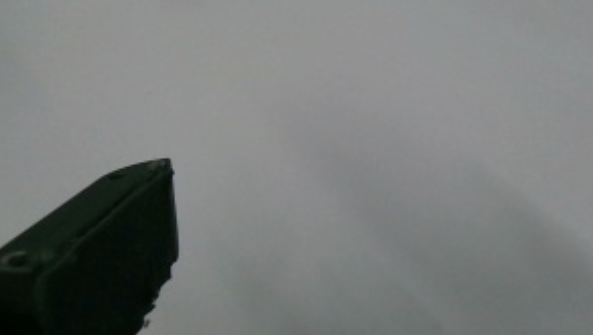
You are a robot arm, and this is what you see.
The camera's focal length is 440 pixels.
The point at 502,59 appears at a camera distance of one hundred ninety-seven millimetres.
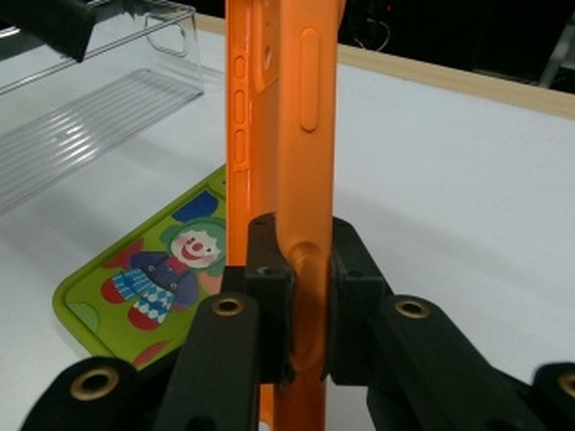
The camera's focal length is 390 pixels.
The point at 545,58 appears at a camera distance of one thousand three hundred fifty-two millimetres.
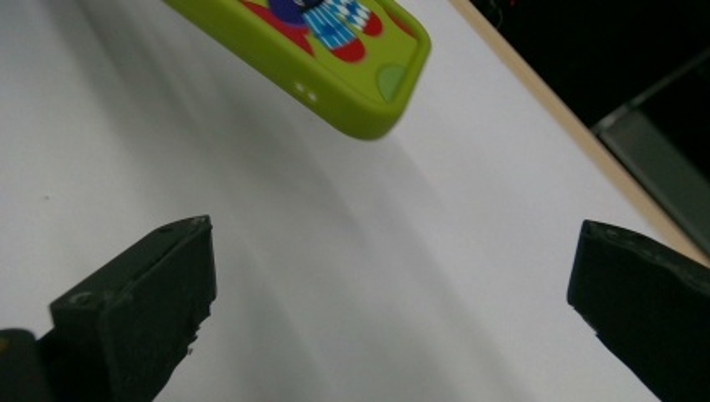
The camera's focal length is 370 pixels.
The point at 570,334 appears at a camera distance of two hundred twelve millimetres.
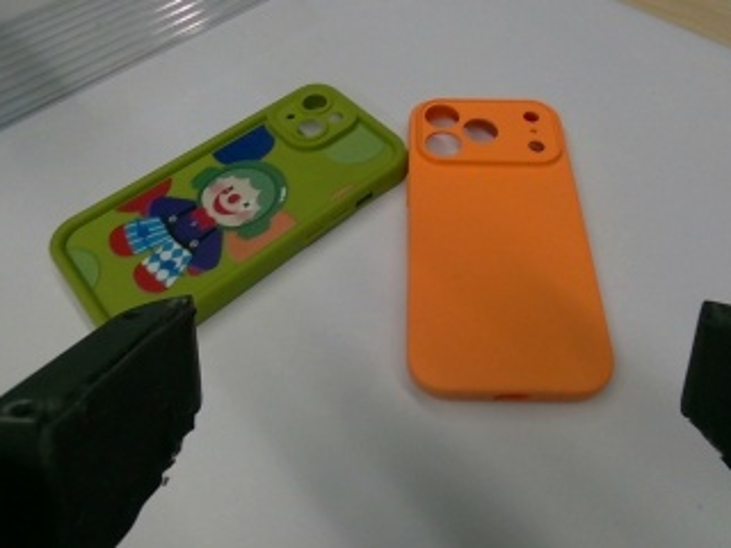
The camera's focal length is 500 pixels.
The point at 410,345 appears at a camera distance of one hundred eighty-one millimetres.
